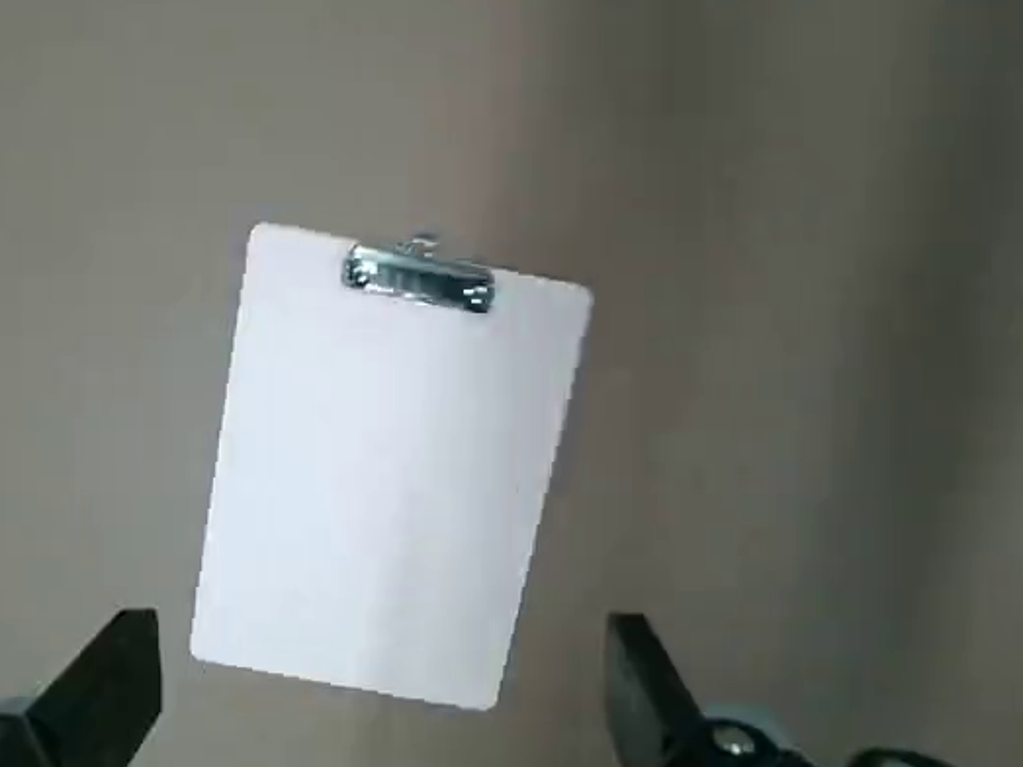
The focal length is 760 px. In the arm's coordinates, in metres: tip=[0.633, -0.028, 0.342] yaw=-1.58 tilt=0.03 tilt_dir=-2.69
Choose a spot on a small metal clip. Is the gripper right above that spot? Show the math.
Small metal clip: at (405, 270)
Spot straight below the gripper: (416, 374)
Error right in the image ~ -0.006 m
Error up in the image ~ 0.067 m
Image right, in the arm's axes = (cos(yaw), sin(yaw)) = (cos(-1.58), sin(-1.58)) = (-0.009, -1.000)
Image up, in the arm's axes = (-sin(yaw), cos(yaw)) = (1.000, -0.009)
Move = error right * image right + error up * image up = -0.006 * (-0.009, -1.000) + 0.067 * (1.000, -0.009) = (0.067, 0.005) m
Target = tip + move = (0.633, -0.028) + (0.067, 0.005) = (0.700, -0.023) m
Length of the move = sqrt(0.067**2 + 0.005**2) = 0.067 m
Lined up (within 0.02 m)? 0.067 >= 0.02, so no
